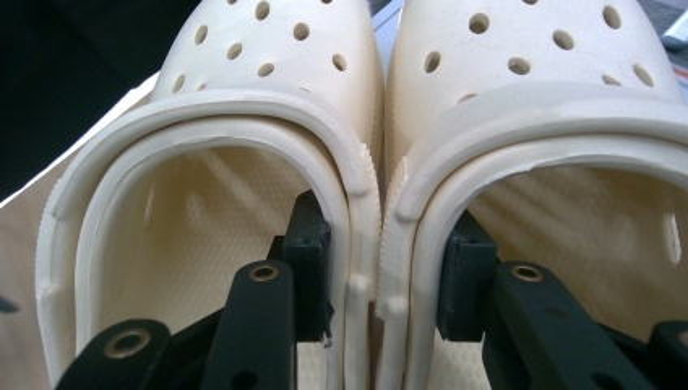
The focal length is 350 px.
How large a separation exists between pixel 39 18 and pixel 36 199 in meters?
0.771

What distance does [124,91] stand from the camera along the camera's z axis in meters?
1.163

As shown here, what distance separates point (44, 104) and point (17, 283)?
0.869m

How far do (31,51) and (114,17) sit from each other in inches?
9.10

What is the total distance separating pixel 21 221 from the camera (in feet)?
1.458

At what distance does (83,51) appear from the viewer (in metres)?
1.029

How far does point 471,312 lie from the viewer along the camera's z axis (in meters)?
0.075

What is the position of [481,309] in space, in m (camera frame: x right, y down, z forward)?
(0.029, 0.024, 0.075)

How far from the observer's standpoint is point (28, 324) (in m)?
0.382

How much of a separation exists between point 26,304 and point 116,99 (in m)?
0.963

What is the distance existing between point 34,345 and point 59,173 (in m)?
0.221

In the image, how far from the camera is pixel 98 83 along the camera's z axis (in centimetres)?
109.8

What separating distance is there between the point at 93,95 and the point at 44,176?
0.794m

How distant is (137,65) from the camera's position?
114.9 centimetres

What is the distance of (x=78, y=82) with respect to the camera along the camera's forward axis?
105.9 cm

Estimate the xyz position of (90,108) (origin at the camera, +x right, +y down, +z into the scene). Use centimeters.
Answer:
(-80.6, -27.5, 111.4)

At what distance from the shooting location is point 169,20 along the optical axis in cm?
113.5

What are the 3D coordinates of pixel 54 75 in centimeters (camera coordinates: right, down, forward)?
(-83.3, -34.3, 100.9)
